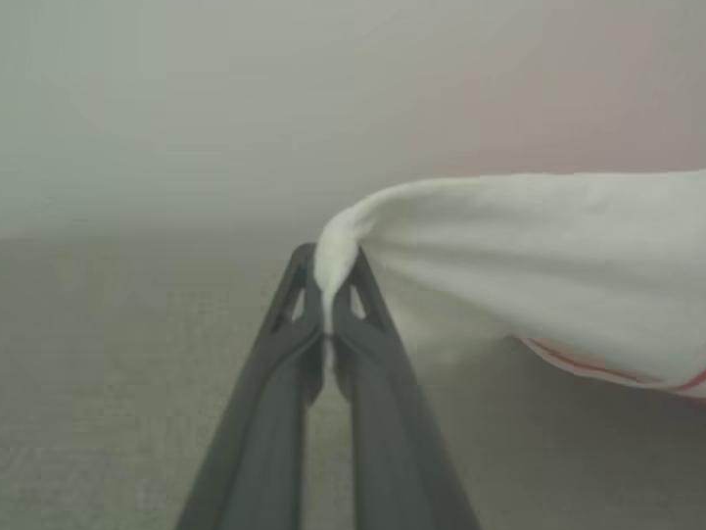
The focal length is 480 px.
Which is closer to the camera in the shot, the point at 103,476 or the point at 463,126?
the point at 103,476

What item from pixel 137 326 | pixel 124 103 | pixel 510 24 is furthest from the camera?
pixel 124 103

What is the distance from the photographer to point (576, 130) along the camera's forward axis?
418 millimetres

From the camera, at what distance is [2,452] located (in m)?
0.231

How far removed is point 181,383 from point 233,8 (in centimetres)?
28.7

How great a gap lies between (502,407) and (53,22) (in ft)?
1.477

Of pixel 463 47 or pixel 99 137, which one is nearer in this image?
pixel 463 47

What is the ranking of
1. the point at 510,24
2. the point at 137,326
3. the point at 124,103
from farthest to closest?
the point at 124,103
the point at 510,24
the point at 137,326

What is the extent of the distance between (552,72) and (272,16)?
9.30 inches

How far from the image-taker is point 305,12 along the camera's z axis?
0.366 m

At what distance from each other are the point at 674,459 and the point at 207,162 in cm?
41.6

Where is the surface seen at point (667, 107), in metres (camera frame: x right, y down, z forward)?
(0.274, -0.137, 0.403)

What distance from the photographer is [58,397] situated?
260 millimetres

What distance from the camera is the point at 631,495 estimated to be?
0.817 ft

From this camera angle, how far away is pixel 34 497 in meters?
0.216

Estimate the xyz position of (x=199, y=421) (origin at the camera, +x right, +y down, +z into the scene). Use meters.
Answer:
(-0.080, 0.082, 0.258)

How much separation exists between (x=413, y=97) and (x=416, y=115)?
0.016m

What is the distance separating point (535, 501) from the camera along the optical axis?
0.244 meters

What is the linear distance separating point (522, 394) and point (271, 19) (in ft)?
1.092

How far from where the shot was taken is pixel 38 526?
0.207 metres

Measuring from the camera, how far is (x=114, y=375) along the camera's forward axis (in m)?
0.277

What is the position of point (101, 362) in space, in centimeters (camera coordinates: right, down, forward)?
(-14.7, 5.7, 28.4)

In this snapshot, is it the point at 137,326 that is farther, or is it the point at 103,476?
the point at 137,326
